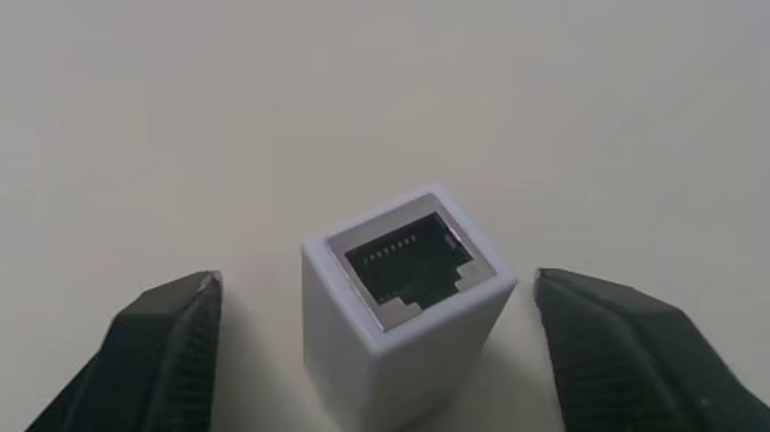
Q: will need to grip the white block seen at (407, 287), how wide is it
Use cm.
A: 3.0 cm
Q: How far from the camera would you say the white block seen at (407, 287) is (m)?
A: 0.082 m
